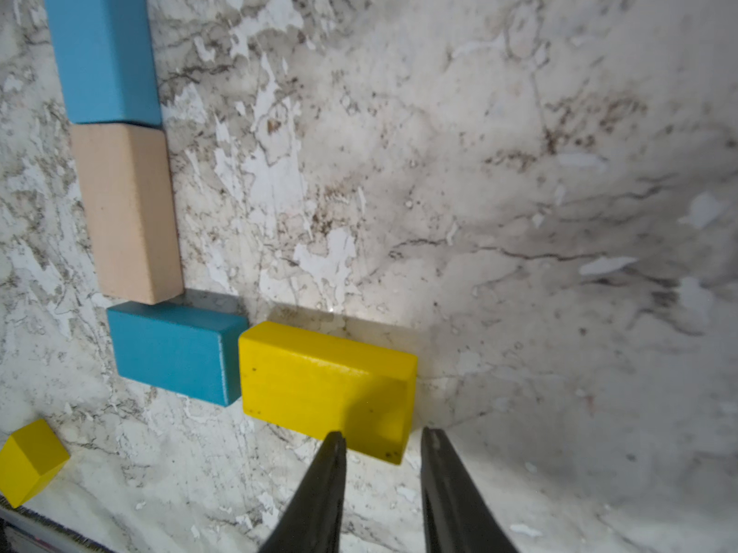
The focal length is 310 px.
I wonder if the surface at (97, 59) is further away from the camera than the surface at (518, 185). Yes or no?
yes
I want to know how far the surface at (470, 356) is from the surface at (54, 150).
192mm
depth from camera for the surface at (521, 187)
The depth is 81mm.
